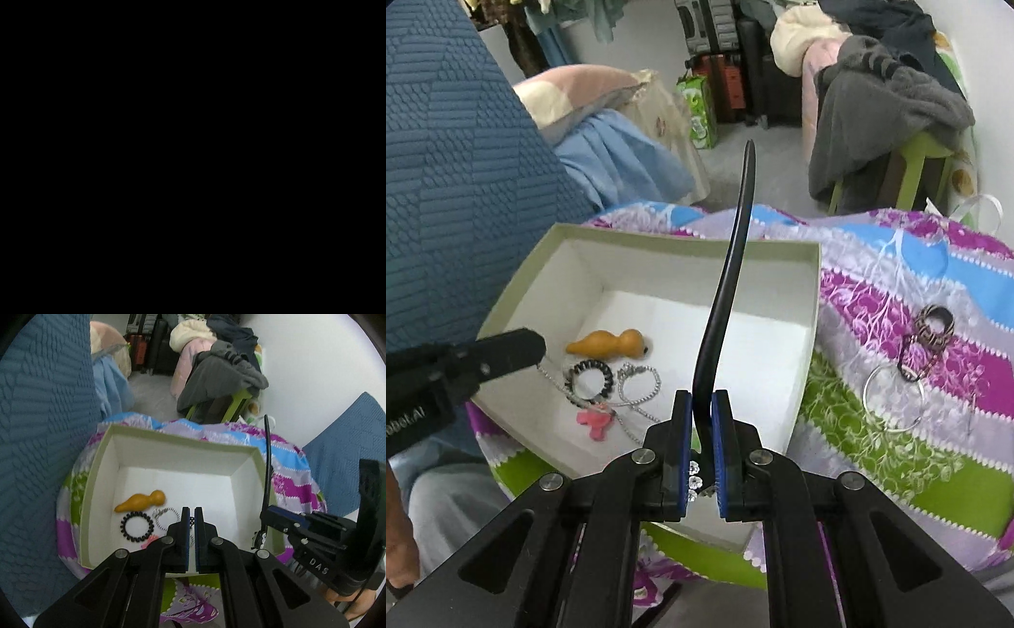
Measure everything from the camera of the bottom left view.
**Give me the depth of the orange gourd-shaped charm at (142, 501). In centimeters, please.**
22.2cm

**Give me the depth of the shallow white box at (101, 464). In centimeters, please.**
16.2cm

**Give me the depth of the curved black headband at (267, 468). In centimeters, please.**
16.0cm

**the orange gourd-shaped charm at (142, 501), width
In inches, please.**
1.1in

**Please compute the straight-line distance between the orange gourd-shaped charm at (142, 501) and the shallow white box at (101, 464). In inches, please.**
3.5in

